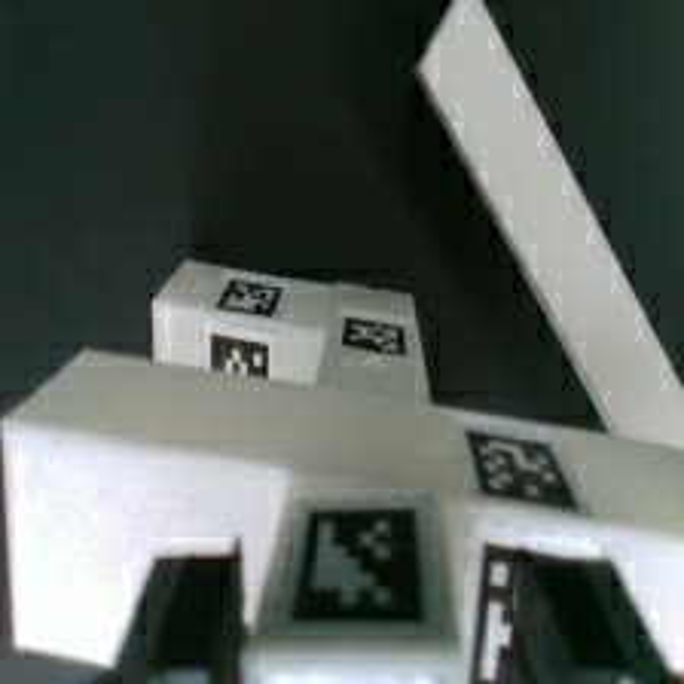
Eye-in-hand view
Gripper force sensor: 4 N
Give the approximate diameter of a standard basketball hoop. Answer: About 46 cm (18 inches)
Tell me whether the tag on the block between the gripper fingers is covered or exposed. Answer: Exposed
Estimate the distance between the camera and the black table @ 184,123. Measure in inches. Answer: Roughly 7.4 in from the viewpoint.
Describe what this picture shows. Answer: Several white blocks with black-and-white square tags and a long white strip lie on a dark surface, with dark gripper fingers at the bottom edge.
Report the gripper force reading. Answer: 4 N
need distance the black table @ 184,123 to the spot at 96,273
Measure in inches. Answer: I'd say 2.1 in.
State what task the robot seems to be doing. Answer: The robot seems to be handling or arranging white blocks marked with printed tags.
